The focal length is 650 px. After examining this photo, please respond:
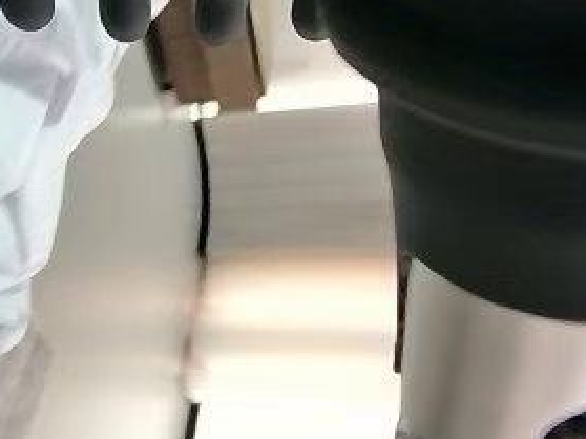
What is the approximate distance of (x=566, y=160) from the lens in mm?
59

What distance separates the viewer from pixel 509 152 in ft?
0.199

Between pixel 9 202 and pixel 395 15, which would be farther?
pixel 9 202

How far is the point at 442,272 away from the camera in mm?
78

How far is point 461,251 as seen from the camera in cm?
7.3

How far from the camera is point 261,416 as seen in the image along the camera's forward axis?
7.476 feet

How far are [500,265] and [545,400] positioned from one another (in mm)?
20

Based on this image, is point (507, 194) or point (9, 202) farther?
point (9, 202)

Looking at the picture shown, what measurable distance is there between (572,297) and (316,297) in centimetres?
236.8

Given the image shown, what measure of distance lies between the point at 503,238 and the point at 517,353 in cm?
1.6

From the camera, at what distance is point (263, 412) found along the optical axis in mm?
2293

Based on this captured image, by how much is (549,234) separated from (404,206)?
0.016 m

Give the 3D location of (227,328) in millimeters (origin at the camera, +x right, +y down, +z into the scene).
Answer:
(-237, 382, 2329)

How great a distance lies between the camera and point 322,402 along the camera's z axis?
2235mm

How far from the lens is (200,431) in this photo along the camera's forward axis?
224.7cm

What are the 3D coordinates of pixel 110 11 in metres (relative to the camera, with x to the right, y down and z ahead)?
(-0.045, -0.052, 0.154)

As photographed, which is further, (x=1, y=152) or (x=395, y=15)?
(x=1, y=152)

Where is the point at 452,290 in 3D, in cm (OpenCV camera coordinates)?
(1.7, 0.8, 7.9)

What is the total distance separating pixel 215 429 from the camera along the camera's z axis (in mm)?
2252
